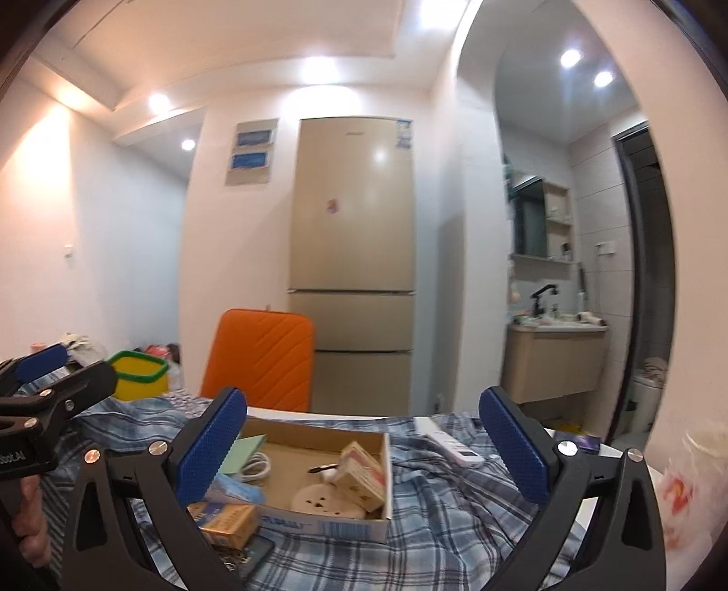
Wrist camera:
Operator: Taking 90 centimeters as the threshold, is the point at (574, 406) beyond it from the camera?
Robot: yes
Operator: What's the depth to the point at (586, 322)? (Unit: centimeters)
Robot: 142.9
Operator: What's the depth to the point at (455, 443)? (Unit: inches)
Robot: 14.7
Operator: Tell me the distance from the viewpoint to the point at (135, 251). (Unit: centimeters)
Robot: 227.6
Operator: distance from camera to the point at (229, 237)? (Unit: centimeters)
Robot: 161.3
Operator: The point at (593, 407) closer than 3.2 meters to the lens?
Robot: yes
